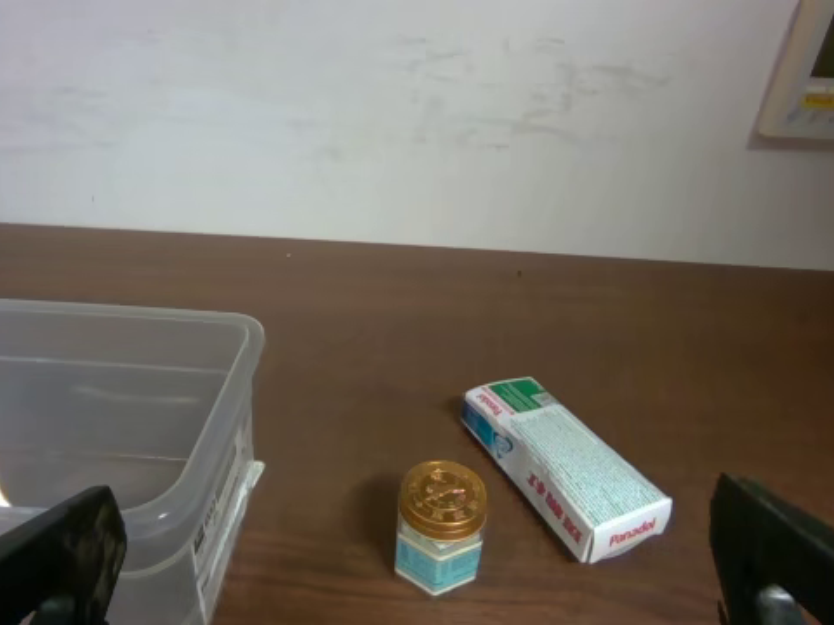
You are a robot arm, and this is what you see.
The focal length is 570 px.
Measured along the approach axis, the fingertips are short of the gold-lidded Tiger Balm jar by 12.2 centimeters.
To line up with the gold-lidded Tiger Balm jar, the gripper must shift right.
